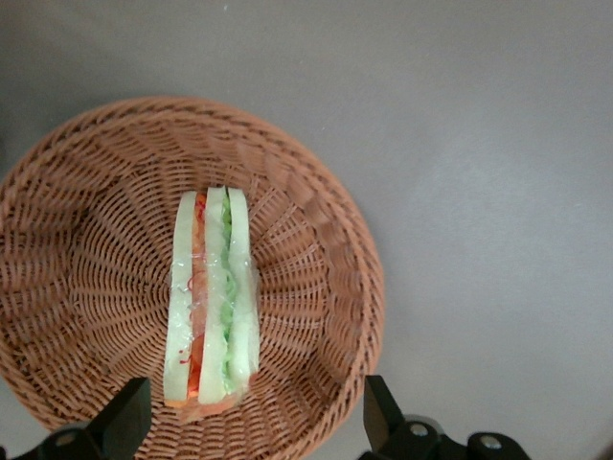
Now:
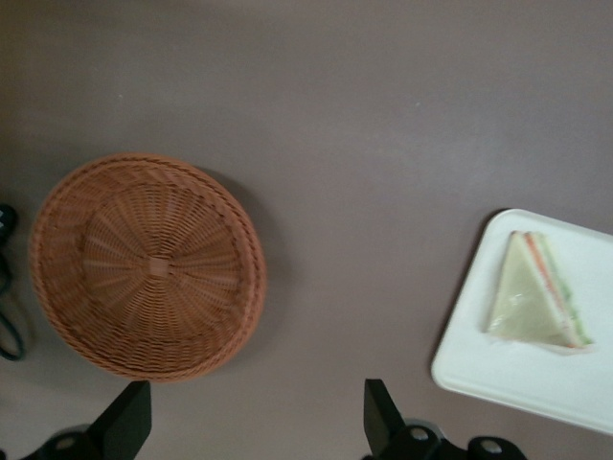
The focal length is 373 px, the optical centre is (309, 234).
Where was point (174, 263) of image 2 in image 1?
hidden
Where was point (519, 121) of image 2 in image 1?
out of view
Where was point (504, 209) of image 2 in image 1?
out of view
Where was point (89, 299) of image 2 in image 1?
[64, 308]
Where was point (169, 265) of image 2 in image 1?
hidden
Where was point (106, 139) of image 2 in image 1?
[178, 70]
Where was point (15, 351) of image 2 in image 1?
out of view
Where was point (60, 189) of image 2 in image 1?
[80, 126]
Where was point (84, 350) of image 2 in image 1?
[30, 396]
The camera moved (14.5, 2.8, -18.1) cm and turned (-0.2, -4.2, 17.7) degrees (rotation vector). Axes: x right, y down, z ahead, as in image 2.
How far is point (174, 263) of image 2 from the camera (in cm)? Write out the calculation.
In image 1: hidden, so can't triangulate
Depth ~ 48.7 cm
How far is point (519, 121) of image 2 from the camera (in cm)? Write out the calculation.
In image 1: out of view, so can't triangulate
Depth ~ 45.6 cm
